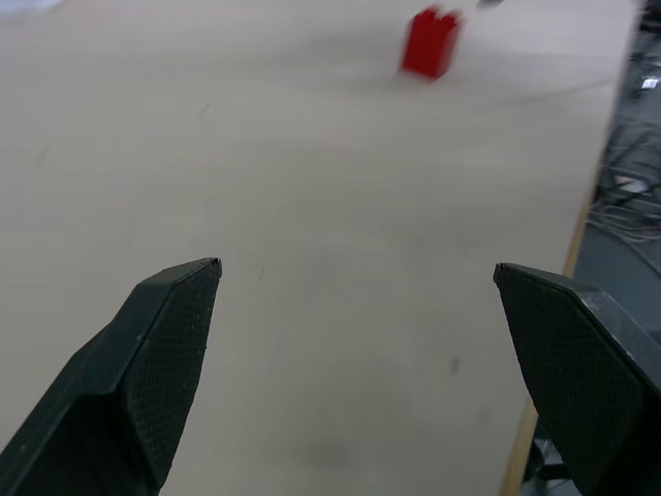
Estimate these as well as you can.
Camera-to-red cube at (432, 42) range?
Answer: 31.0 centimeters
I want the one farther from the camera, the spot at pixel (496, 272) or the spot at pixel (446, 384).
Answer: the spot at pixel (446, 384)
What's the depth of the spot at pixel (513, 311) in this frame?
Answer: 9.4 centimeters
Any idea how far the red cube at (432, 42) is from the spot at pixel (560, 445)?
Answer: 30.8 centimeters
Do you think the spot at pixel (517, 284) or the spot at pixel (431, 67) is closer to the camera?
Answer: the spot at pixel (517, 284)
